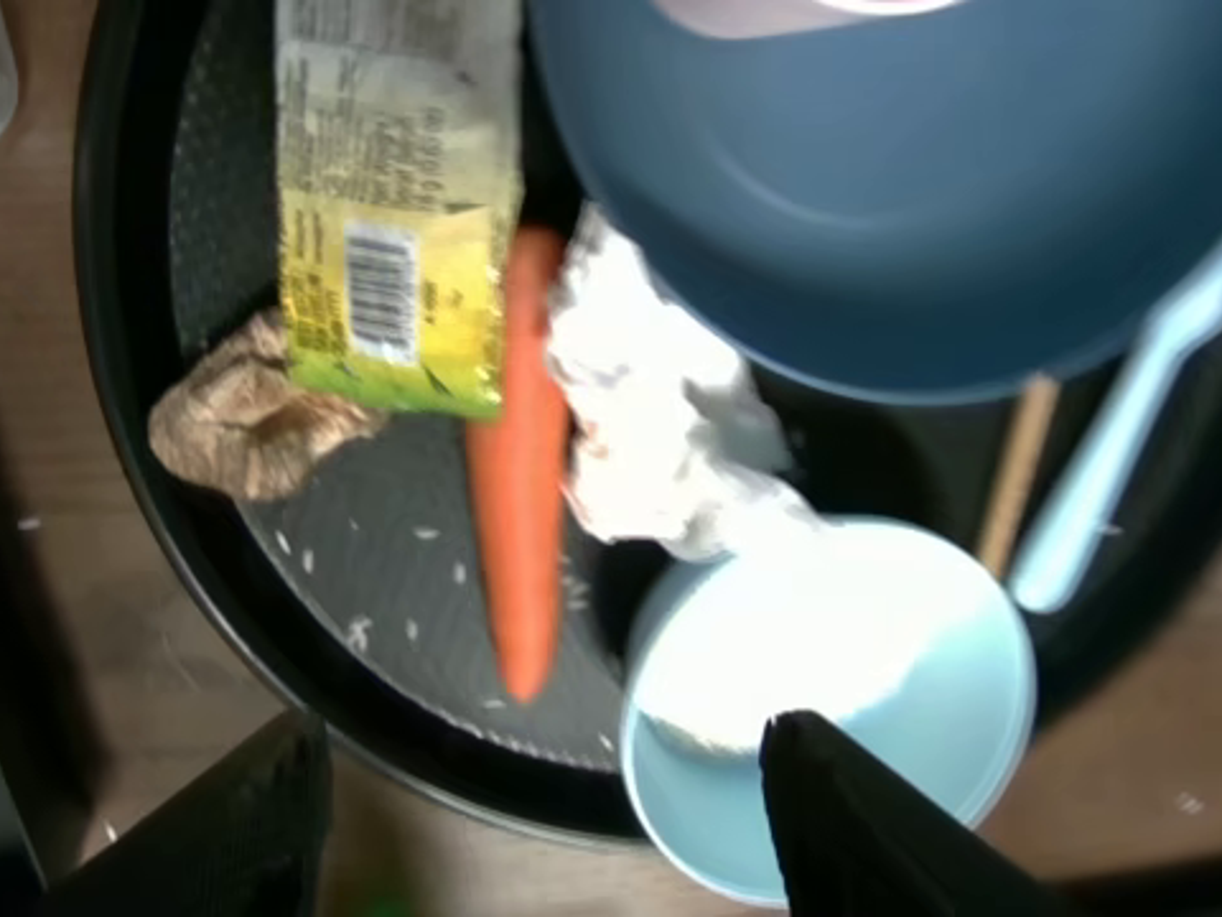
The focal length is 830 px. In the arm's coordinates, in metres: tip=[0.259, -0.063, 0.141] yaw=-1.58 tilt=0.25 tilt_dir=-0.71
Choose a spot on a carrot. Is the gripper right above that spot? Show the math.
Carrot: at (515, 444)
Going straight down, the gripper lands at: (471, 459)
Gap right in the image ≈ 0.011 m
Gap up in the image ≈ 0.005 m
Image right, in the arm's axes = (cos(yaw), sin(yaw)) = (cos(-1.58), sin(-1.58)) = (-0.009, -1.000)
Image up, in the arm's axes = (-sin(yaw), cos(yaw)) = (1.000, -0.009)
Move = gap right × image right + gap up × image up = 0.011 × (-0.009, -1.000) + 0.005 × (1.000, -0.009) = (0.005, -0.011) m
New position = tip + move = (0.259, -0.063) + (0.005, -0.011) = (0.264, -0.074) m
Distance to move = √(0.005² + (-0.011)²) = 0.012 m
Lined up (within 0.02 m)? 0.012 < 0.02, so yes
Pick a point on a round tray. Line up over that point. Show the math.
Round tray: at (176, 123)
Going straight down, the gripper lands at: (471, 459)
Gap right in the image ≈ -0.072 m
Gap up in the image ≈ 0.084 m
Image right, in the arm's axes = (cos(yaw), sin(yaw)) = (cos(-1.58), sin(-1.58)) = (-0.009, -1.000)
Image up, in the arm's axes = (-sin(yaw), cos(yaw)) = (1.000, -0.009)
Move = gap right × image right + gap up × image up = -0.072 × (-0.009, -1.000) + 0.084 × (1.000, -0.009) = (0.085, 0.071) m
New position = tip + move = (0.259, -0.063) + (0.085, 0.071) = (0.344, 0.008) m
Distance to move = √(0.085² + 0.071²) = 0.111 m
Lined up to begin with (within 0.02 m)? 0.111 ≥ 0.02, so no
